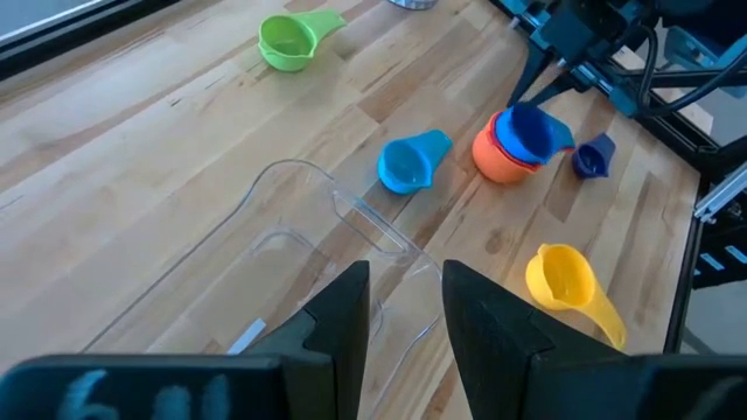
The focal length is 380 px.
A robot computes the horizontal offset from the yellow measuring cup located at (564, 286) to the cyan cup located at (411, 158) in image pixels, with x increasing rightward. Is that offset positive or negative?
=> negative
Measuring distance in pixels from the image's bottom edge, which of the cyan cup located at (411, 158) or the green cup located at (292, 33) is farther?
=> the green cup
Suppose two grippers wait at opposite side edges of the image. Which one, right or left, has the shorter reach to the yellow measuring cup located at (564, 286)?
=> right
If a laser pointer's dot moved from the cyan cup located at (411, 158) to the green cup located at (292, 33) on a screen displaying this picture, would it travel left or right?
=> left
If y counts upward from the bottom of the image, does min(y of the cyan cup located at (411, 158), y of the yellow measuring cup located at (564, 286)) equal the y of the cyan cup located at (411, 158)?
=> no
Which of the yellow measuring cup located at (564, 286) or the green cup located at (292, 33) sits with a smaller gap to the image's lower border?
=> the yellow measuring cup
